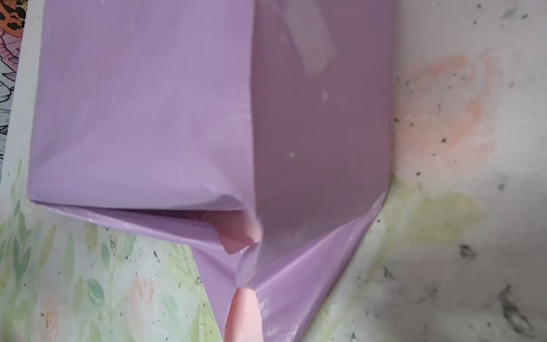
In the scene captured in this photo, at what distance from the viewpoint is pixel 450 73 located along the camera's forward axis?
0.105m

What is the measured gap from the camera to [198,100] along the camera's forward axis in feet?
0.216

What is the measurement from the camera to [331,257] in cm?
12.2

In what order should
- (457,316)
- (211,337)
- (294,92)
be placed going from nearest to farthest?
(294,92) < (457,316) < (211,337)

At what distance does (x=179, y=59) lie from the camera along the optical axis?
0.074 meters

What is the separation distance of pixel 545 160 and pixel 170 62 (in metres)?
0.113

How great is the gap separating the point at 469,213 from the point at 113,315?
0.260m

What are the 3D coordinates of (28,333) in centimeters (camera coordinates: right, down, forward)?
(-27.6, 17.5, 36.0)

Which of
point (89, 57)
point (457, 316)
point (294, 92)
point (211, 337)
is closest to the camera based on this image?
point (294, 92)

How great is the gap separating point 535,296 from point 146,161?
0.390 feet

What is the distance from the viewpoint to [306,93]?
69 mm

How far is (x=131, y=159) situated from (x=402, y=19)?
0.114 meters

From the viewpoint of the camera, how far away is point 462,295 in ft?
0.297

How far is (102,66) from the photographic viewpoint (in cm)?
10.6

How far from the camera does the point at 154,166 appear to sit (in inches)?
3.01

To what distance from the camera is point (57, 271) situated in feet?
1.073

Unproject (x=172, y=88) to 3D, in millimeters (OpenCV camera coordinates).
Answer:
(-23, -18, 74)

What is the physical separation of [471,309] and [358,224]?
0.048 metres

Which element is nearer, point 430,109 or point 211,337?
point 430,109

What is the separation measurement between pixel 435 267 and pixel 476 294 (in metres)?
0.015

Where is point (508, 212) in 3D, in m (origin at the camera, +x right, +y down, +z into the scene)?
(0.078, 0.013, 0.086)

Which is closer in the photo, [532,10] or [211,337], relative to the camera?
[532,10]

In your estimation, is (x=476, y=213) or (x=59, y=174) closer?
(x=476, y=213)
